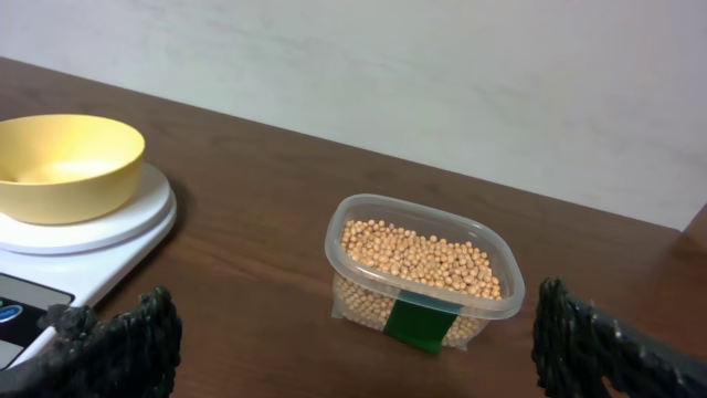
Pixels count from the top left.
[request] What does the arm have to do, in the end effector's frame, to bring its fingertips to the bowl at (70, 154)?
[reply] left: 25.9 centimeters, down: 2.9 centimeters, forward: 23.9 centimeters
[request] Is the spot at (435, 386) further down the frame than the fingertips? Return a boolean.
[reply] true
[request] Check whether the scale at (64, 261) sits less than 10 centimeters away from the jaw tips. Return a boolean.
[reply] false
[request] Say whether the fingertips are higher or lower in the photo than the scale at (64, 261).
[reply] lower
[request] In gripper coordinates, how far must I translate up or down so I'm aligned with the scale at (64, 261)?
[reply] down: 8.5 centimeters
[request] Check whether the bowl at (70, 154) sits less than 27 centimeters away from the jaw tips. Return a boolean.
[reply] false
